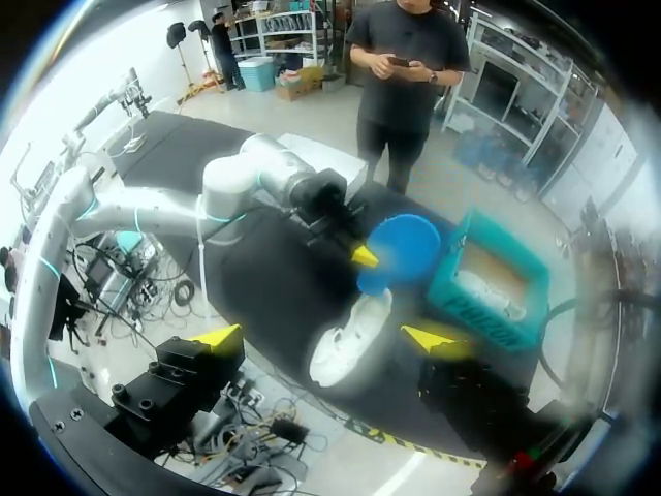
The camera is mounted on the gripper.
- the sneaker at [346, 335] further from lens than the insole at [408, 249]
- yes
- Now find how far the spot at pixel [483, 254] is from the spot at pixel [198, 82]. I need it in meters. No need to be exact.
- 5.57 m
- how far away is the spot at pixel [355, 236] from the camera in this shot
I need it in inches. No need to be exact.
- 14 in
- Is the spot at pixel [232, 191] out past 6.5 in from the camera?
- yes
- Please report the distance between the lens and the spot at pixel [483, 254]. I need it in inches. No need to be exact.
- 25 in
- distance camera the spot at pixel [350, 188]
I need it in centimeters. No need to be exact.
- 69 cm
